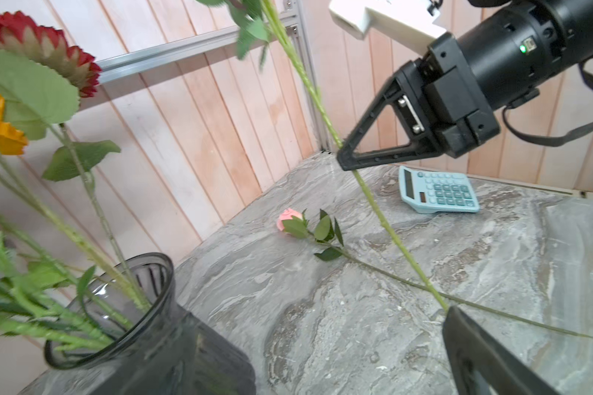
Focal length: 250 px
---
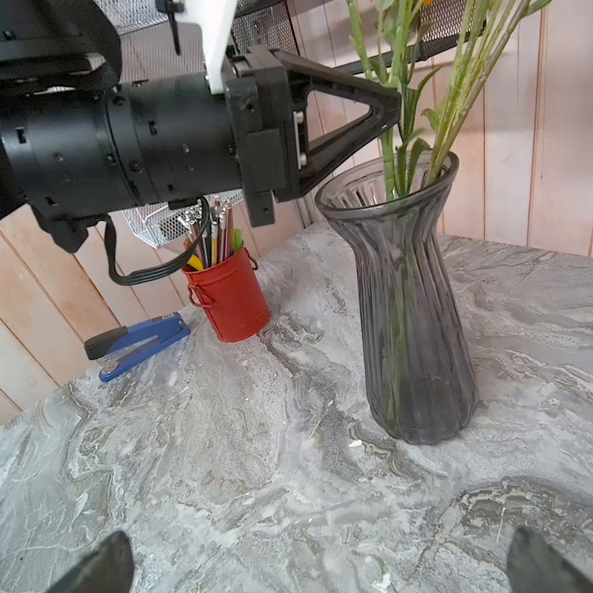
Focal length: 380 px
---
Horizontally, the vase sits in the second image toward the right.
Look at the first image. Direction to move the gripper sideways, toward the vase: left.
